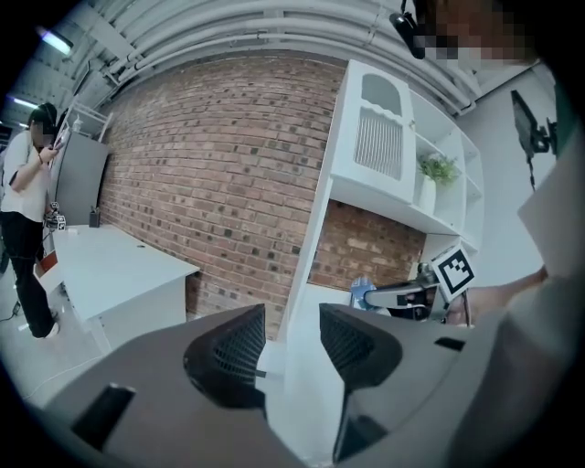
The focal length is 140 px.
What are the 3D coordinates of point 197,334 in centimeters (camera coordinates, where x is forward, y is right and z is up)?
(4.7, -4.3, -4.5)

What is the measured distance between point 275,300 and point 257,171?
72.5 centimetres

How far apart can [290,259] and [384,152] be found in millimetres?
628

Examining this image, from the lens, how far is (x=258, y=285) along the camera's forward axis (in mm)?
740

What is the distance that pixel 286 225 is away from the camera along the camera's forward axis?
0.713 m

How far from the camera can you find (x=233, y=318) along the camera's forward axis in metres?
0.070

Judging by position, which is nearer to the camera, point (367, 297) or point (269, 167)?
point (367, 297)

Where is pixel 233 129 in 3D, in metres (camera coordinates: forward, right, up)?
(0.669, -0.351, 0.636)

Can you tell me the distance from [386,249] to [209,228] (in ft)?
3.372

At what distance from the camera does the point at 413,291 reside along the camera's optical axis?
0.170 m

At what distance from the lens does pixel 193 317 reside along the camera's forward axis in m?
0.760

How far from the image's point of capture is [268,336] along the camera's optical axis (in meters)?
0.769

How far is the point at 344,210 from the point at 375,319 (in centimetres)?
70.4

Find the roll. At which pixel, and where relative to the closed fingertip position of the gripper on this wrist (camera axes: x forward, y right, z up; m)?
(363, 291), offset (0.138, 0.134, -0.058)

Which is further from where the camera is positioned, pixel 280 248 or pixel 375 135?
pixel 280 248

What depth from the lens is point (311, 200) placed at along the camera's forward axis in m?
0.702

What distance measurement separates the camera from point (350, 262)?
0.727 meters

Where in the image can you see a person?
(23, 211)

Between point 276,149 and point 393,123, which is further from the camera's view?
point 276,149
